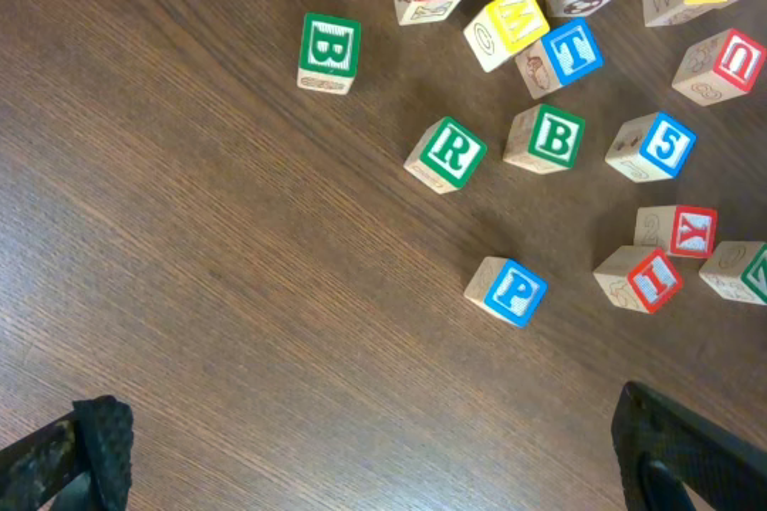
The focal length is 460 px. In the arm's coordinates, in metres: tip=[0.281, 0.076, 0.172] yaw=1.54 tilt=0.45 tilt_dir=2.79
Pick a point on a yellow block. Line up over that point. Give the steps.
Yellow block: at (510, 20)
Going straight down, the gripper lands at: (309, 303)
Error right in the image ≈ 0.109 m
Error up in the image ≈ 0.161 m
Image right, in the arm's axes = (cos(yaw), sin(yaw)) = (cos(1.54), sin(1.54)) = (0.031, 1.000)
Image up, in the arm's axes = (-sin(yaw), cos(yaw)) = (-1.000, 0.031)
Move = error right * image right + error up * image up = 0.109 * (0.031, 1.000) + 0.161 * (-1.000, 0.031) = (-0.158, 0.114) m
New position = tip + move = (0.281, 0.076) + (-0.158, 0.114) = (0.123, 0.190) m
Length of the move = sqrt((-0.158)^2 + 0.114^2) = 0.195 m
Lined up before moving (within 0.02 m)? 0.195 >= 0.02, so no
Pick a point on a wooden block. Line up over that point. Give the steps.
Wooden block: at (637, 277)
Going straight down, the gripper lands at: (309, 303)
Error right in the image ≈ 0.196 m
Error up in the image ≈ 0.017 m
Image right, in the arm's axes = (cos(yaw), sin(yaw)) = (cos(1.54), sin(1.54)) = (0.031, 1.000)
Image up, in the arm's axes = (-sin(yaw), cos(yaw)) = (-1.000, 0.031)
Move = error right * image right + error up * image up = 0.196 * (0.031, 1.000) + 0.017 * (-1.000, 0.031) = (-0.011, 0.197) m
New position = tip + move = (0.281, 0.076) + (-0.011, 0.197) = (0.270, 0.273) m
Length of the move = sqrt((-0.011)^2 + 0.197^2) = 0.197 m
Lined up before moving (within 0.02 m)? 0.197 >= 0.02, so no
